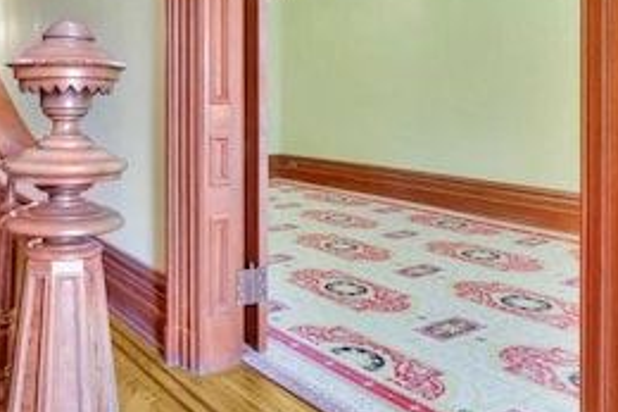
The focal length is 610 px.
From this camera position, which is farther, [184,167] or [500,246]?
[500,246]

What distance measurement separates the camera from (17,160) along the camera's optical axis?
1.13 meters

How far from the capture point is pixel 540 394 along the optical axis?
2.57 meters

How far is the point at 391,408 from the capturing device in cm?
235

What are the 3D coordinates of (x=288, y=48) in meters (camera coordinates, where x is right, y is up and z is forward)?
(-0.25, 1.78, 6.80)

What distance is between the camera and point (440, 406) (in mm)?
2401

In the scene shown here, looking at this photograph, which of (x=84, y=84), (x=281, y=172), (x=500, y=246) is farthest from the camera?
(x=281, y=172)

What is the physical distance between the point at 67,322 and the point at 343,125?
208 inches

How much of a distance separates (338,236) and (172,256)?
88.9 inches

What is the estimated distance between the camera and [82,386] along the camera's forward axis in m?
1.24

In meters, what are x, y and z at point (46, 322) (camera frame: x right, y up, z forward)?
(-0.52, -0.23, 1.19)

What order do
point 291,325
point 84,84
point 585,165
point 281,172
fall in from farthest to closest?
point 281,172 > point 291,325 > point 585,165 > point 84,84

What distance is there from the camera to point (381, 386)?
8.16 feet

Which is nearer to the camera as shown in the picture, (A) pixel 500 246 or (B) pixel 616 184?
(B) pixel 616 184

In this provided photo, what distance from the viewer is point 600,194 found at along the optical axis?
1.32m

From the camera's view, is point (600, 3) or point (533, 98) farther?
point (533, 98)

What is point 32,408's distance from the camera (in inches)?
48.2

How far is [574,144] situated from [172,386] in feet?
11.7

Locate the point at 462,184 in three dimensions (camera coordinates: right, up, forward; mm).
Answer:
(1186, 228, 5436)

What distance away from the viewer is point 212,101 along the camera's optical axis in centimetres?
238

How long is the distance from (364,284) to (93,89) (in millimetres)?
2654

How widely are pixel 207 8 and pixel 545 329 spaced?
2.10m

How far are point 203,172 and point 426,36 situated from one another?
3.67 metres
